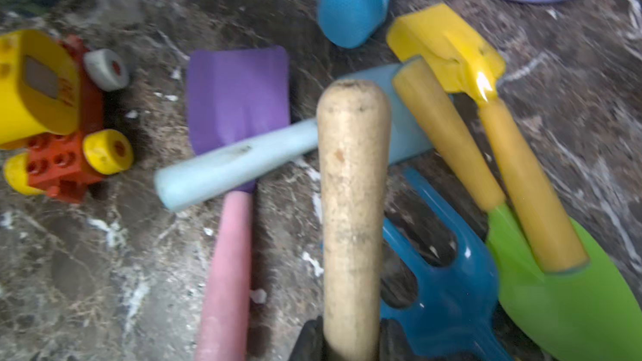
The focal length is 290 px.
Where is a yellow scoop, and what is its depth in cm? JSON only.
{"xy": [433, 33], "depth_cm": 21.2}
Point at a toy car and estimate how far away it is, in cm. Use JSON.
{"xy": [26, 81], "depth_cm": 16.0}
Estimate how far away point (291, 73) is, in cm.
23.0
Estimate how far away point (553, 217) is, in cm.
16.6
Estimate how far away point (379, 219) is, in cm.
6.3
